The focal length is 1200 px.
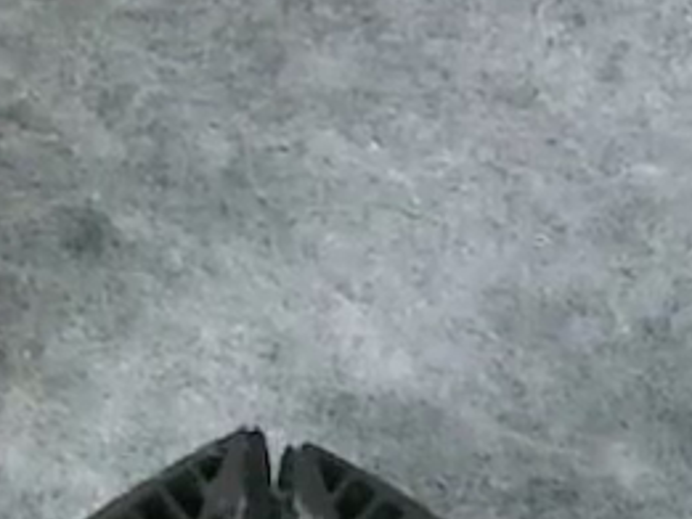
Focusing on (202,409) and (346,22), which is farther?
(346,22)

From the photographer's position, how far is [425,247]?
0.629ft

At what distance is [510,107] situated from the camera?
0.673ft

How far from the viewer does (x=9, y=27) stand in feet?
0.631

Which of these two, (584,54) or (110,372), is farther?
(584,54)

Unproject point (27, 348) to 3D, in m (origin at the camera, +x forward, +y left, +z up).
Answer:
(0.173, 0.046, -0.013)

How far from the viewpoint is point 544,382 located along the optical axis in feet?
0.613

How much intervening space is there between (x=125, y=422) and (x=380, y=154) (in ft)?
0.198

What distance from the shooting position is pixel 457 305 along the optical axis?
189 millimetres

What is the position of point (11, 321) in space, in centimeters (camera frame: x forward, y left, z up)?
(17.4, 4.9, -0.9)

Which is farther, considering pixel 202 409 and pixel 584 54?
pixel 584 54

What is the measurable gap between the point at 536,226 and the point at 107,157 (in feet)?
0.230

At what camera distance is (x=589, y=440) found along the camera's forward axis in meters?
0.185

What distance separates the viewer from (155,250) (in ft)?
0.599

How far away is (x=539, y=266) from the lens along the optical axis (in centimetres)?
19.4

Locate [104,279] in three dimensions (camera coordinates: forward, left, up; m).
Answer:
(0.179, 0.036, -0.003)

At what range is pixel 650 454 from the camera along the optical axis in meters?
0.186

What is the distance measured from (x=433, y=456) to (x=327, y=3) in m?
0.080

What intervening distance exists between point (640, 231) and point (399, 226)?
0.136ft
